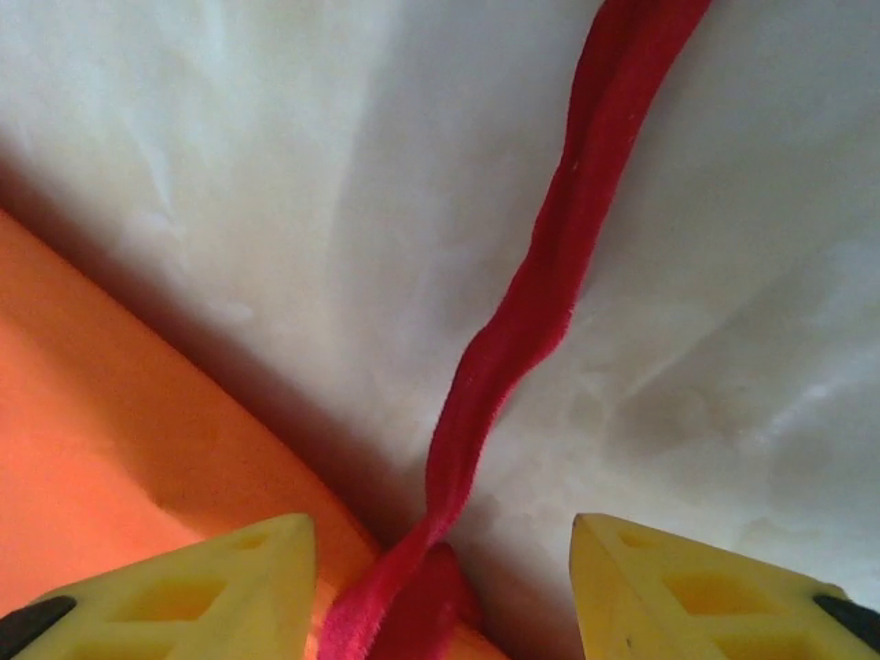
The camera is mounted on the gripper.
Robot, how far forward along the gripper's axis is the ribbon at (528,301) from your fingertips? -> Roughly 1.1 centimeters.
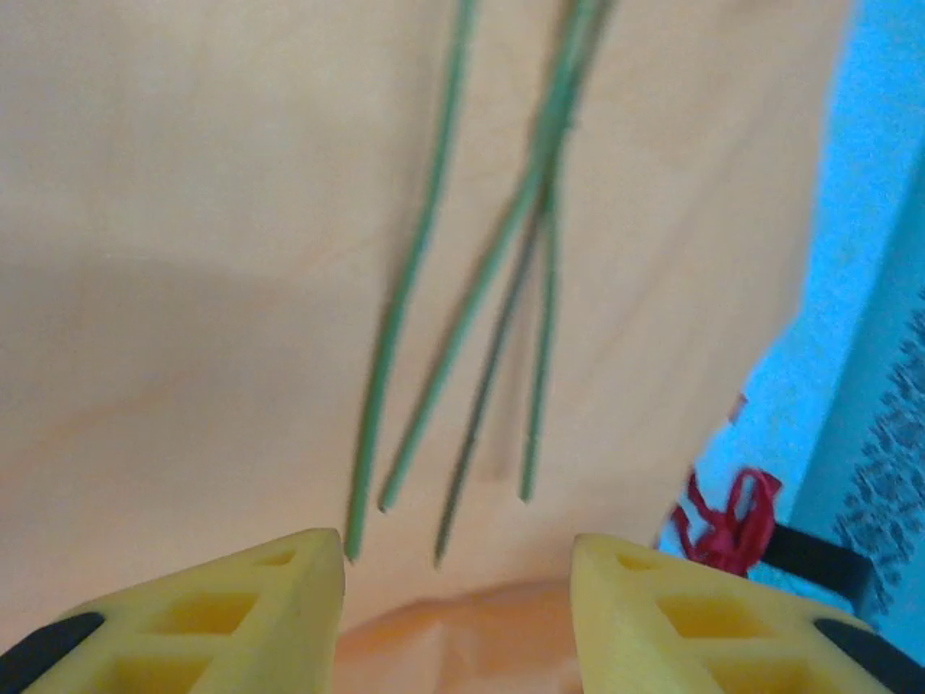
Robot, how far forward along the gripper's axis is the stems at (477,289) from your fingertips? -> Roughly 14.9 centimeters.
